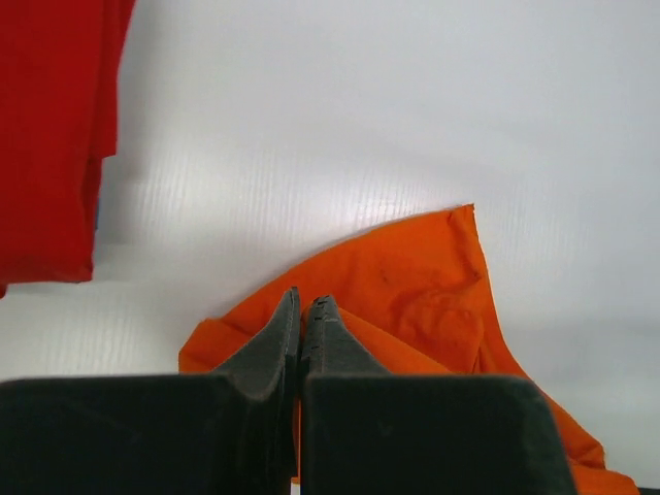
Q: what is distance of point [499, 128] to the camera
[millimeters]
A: 333
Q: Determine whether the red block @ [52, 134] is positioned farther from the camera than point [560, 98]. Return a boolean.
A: false
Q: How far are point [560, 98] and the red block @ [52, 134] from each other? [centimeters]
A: 37.8
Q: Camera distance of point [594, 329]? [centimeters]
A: 37.4
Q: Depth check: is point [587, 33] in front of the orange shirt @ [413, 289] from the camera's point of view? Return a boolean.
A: false
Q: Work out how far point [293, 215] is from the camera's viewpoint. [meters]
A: 0.290
